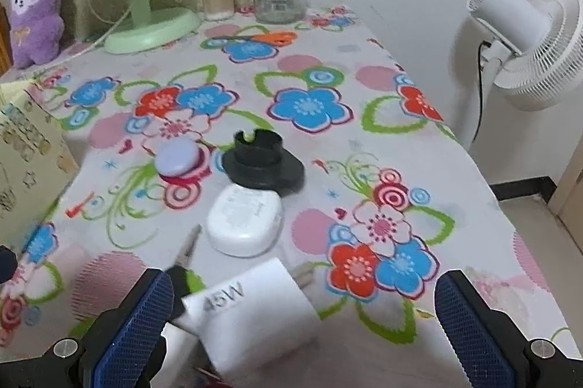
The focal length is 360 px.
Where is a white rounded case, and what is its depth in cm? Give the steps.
Pixel: (244, 220)
Edges: (207, 215), (280, 229)
Span in the image = √((280 − 207)² + (229 − 215)²) = 74 px
Actual span ≈ 4.6 cm
Distance from the camera = focal length × actual span / span in the image = 360 × 4.6 / 74 = 22.4 cm
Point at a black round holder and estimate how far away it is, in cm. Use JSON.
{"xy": [262, 165], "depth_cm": 24.7}
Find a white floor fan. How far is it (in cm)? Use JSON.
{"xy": [537, 47], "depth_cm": 53.3}
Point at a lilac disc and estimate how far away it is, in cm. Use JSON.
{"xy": [178, 157], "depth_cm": 27.3}
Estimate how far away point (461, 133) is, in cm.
92.7
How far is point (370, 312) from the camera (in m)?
0.184
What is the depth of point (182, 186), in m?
0.263
